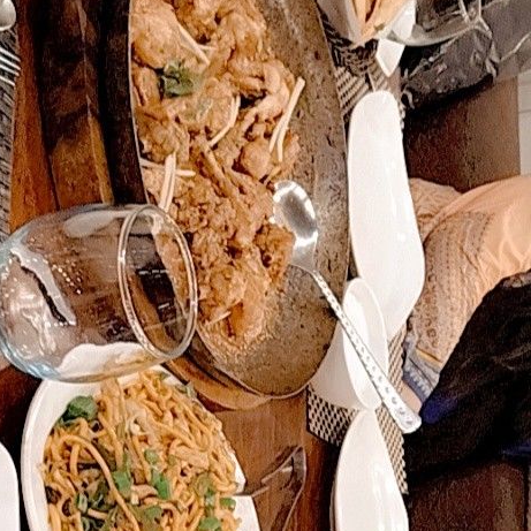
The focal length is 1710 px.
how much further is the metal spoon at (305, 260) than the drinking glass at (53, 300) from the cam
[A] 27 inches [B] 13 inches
B
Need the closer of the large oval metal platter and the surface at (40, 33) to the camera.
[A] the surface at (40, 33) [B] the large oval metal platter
A
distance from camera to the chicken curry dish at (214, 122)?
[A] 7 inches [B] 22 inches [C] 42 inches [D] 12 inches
C
